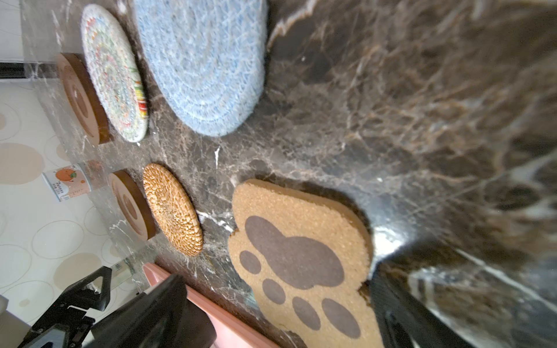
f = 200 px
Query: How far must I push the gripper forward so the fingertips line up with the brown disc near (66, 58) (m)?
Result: 0.198 meters.
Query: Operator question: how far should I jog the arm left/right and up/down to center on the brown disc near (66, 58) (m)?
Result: 0.243 meters to the left, 0.097 meters up.
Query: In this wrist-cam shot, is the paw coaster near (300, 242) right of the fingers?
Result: Yes.
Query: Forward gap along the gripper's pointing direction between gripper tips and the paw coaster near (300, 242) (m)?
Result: 0.018 meters.
